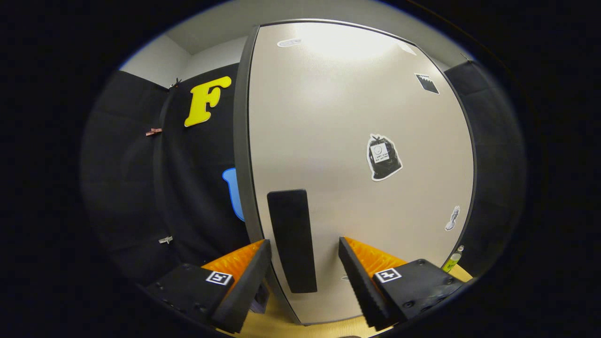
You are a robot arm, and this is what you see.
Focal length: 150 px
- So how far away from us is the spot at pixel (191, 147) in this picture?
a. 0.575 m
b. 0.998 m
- a. 0.575 m
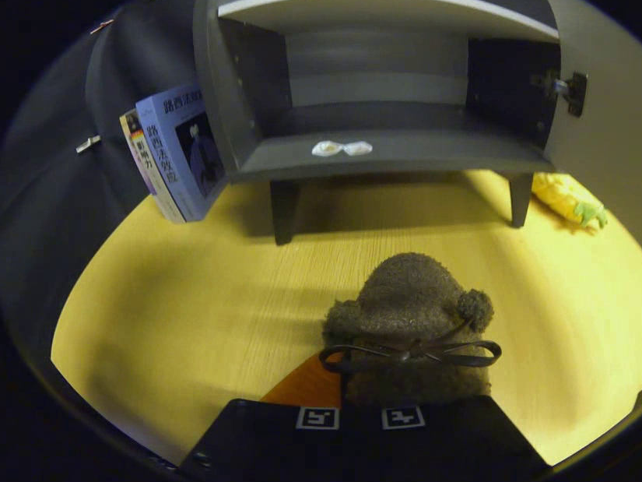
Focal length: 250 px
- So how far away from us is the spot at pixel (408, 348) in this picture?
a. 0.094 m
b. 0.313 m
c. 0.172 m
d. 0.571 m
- a. 0.094 m
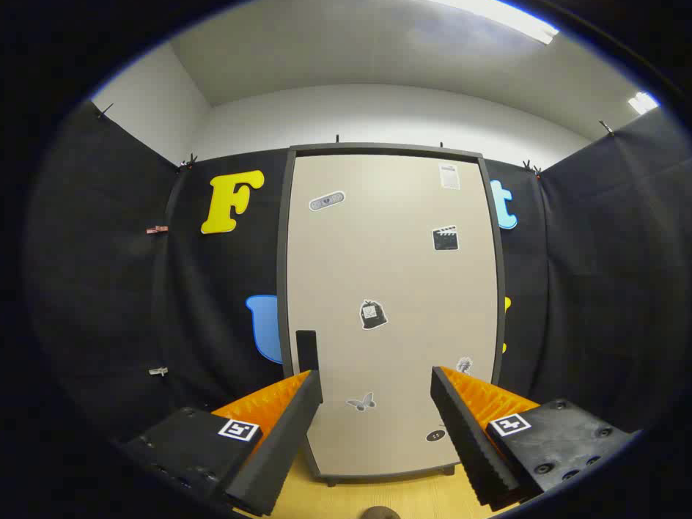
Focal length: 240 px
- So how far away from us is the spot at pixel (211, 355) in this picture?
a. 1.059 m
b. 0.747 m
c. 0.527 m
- b. 0.747 m
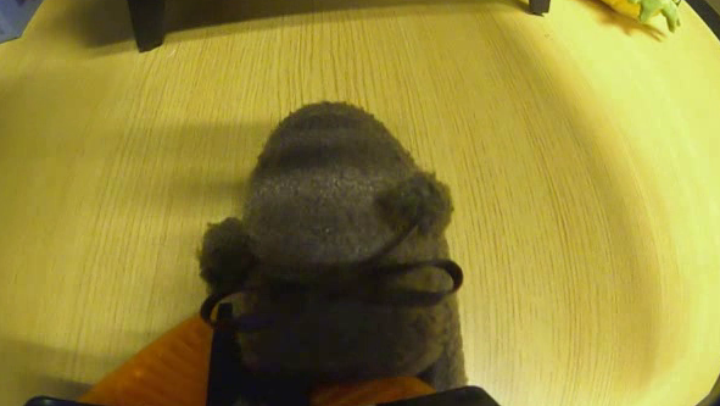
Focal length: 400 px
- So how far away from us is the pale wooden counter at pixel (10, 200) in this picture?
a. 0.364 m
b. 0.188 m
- b. 0.188 m
